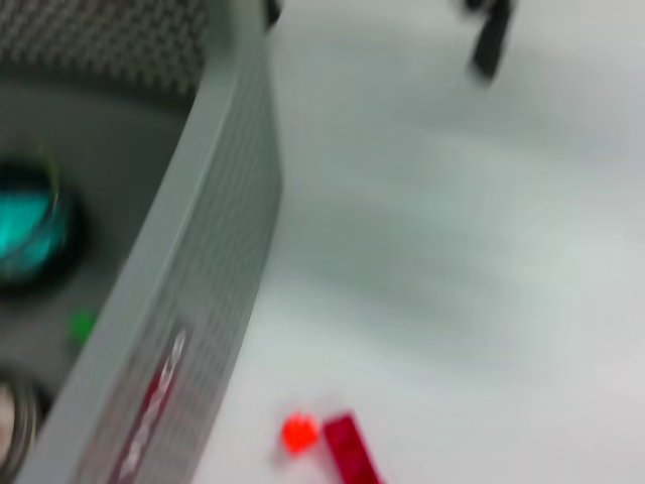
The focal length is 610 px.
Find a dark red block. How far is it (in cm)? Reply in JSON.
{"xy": [341, 433], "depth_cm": 27.1}
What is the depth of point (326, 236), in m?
0.32
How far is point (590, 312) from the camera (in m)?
0.30
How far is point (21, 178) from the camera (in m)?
0.31
